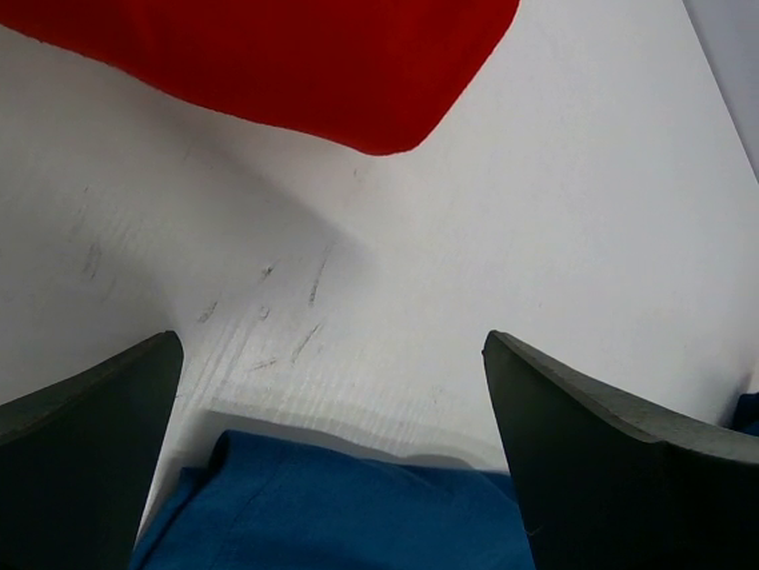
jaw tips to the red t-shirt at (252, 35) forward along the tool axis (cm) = 2.5
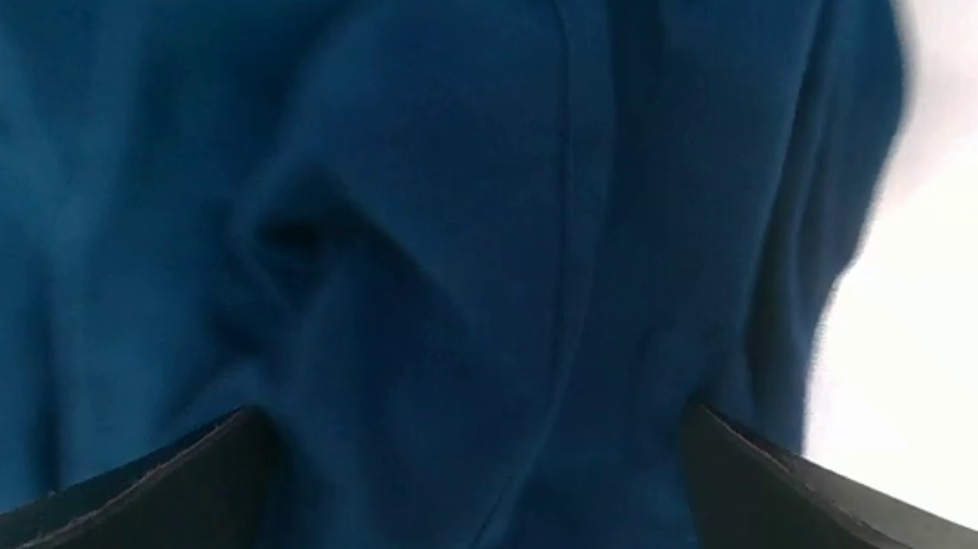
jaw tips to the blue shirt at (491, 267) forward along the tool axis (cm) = 1.8
